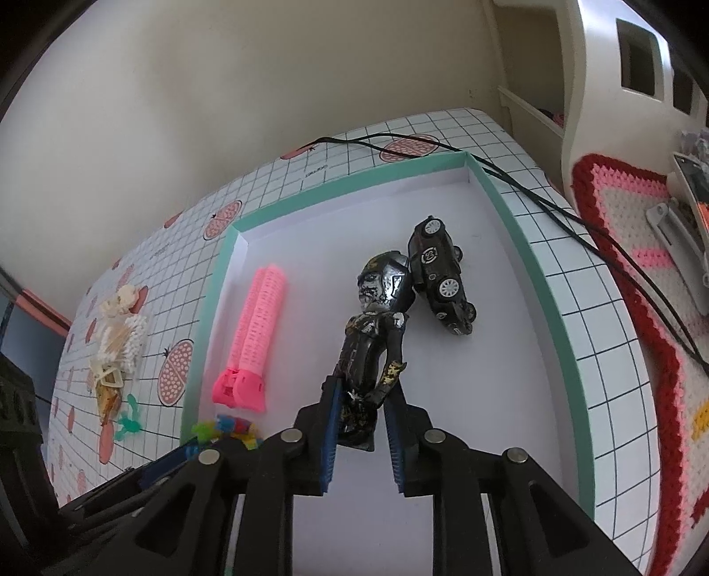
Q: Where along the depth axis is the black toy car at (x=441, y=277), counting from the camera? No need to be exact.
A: 13 centimetres
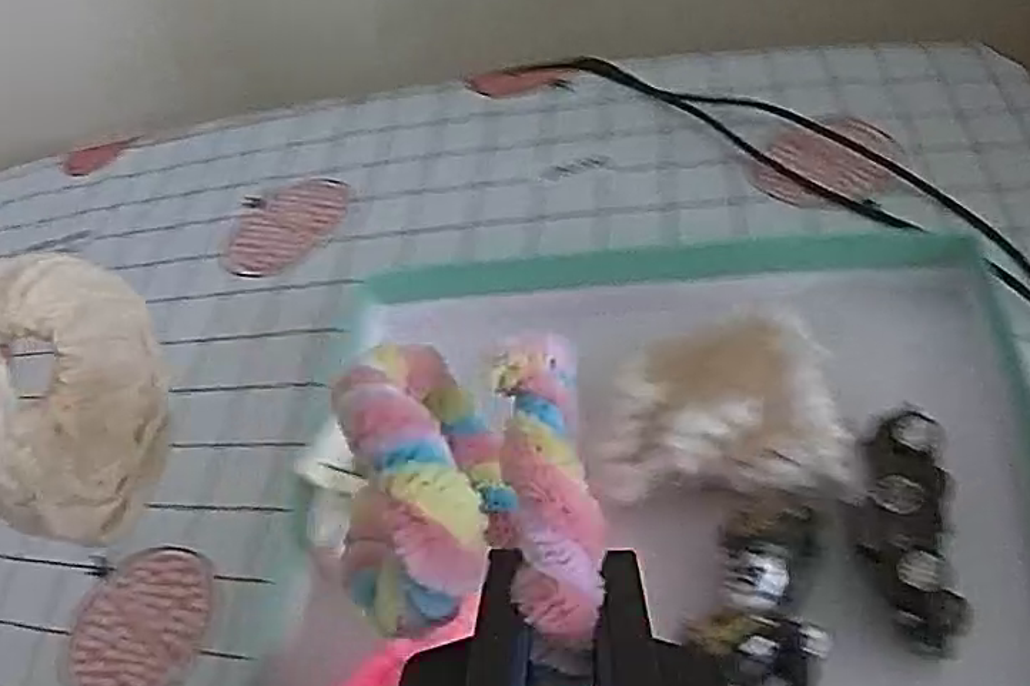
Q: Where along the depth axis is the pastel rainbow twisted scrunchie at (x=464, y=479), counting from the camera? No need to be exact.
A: 10 centimetres
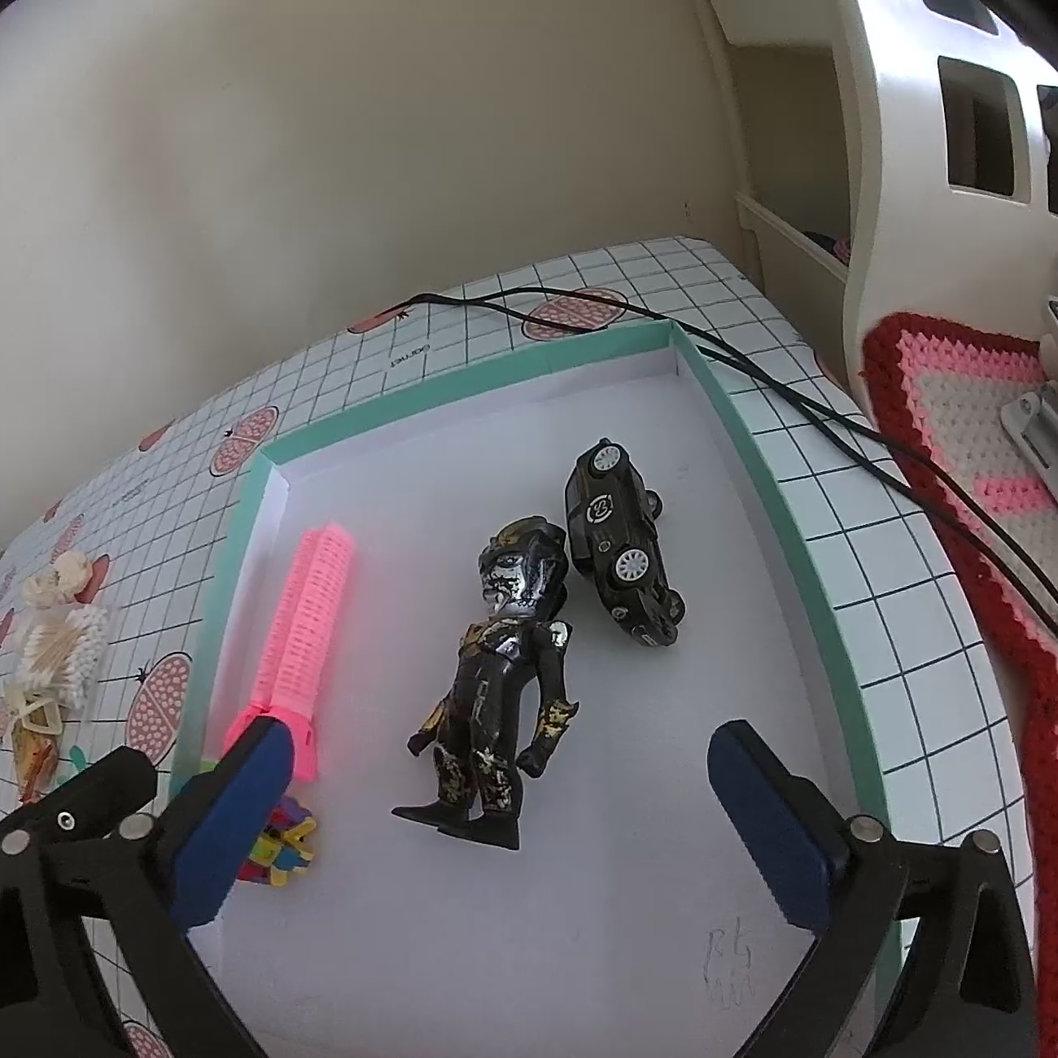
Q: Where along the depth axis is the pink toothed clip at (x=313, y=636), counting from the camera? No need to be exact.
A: 18 centimetres
